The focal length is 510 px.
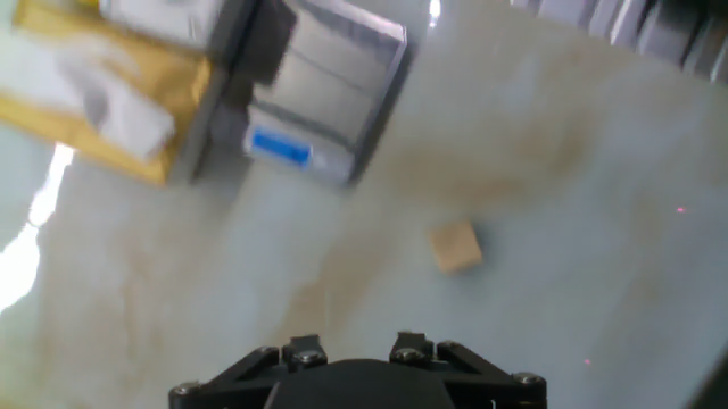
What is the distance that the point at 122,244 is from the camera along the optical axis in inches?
14.74

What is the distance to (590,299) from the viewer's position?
374mm

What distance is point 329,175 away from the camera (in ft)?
1.19

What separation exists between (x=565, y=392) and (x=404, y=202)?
0.18 metres

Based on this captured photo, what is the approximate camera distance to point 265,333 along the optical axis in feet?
1.23

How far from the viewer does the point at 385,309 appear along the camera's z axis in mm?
374

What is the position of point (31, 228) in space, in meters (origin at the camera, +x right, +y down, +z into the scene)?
(-0.244, 0.021, 0.374)

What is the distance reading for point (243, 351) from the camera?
0.38 meters

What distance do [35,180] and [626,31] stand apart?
44.2 cm

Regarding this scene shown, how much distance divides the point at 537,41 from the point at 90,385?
0.41m

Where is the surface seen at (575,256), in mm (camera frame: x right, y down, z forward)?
(151, 41, 374)

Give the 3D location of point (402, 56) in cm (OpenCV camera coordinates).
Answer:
(2.5, -10.2, 36.4)

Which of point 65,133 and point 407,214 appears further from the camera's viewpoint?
point 407,214

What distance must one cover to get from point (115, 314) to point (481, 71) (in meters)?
0.32

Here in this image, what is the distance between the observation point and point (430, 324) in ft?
1.23

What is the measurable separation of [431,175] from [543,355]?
0.15 m

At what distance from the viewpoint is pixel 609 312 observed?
1.227 ft

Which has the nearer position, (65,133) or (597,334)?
(65,133)

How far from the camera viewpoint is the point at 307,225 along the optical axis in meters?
0.37

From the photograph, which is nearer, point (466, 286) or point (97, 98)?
point (97, 98)

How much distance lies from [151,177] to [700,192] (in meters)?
0.38
